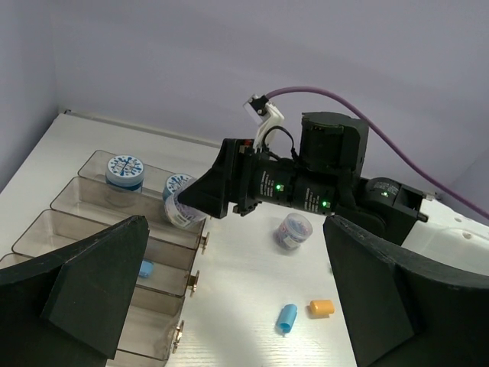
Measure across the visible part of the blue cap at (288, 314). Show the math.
Physical span ≈ 4.4 cm
Edges: (282, 330), (292, 304)
Span in the image = √((292 − 282)² + (330 − 304)²) = 28 px
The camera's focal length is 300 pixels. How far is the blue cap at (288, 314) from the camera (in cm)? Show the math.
Distance from the camera = focal length × physical span / span in the image = 300 × 4.4 / 28 = 47.1 cm
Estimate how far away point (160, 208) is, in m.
0.518
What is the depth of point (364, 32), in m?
0.642
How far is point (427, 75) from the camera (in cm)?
72.0
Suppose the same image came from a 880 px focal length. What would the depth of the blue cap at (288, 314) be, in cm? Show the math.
Distance from the camera = focal length × physical span / span in the image = 880 × 4.4 / 28 = 138.3 cm
